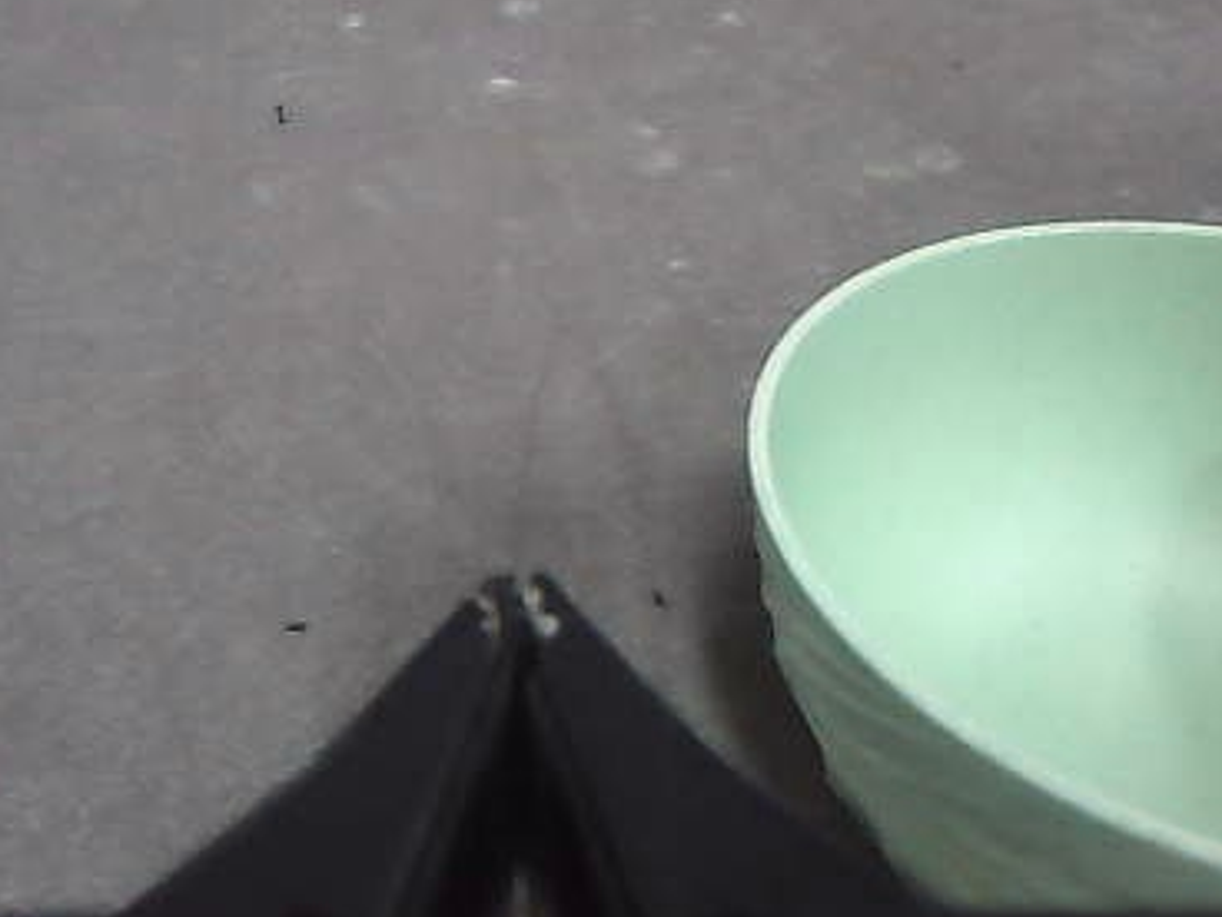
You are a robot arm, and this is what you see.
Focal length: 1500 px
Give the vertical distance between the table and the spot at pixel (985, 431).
4.2 centimetres.
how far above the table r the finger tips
12.5 centimetres.
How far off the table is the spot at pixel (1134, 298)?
6.5 centimetres.
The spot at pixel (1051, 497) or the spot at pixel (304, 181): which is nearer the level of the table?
The spot at pixel (304, 181).
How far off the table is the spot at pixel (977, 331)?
6.2 centimetres.
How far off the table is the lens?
21.9 centimetres.
